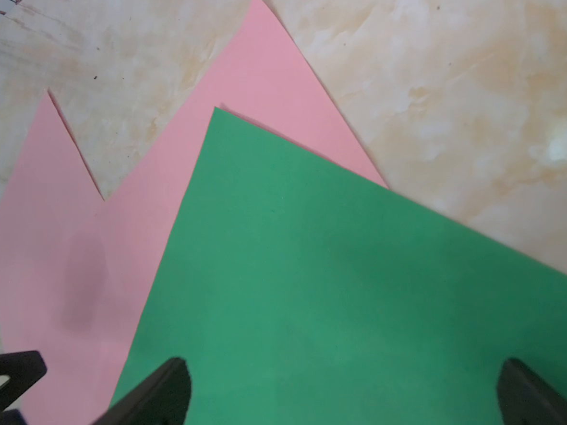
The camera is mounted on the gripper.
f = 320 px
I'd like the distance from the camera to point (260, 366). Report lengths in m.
0.148 m
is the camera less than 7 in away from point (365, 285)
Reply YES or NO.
YES
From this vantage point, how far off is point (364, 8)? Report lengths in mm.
132 mm
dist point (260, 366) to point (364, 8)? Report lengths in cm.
15.2 cm
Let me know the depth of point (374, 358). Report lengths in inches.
4.5 in
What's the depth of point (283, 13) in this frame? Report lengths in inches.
6.4 in
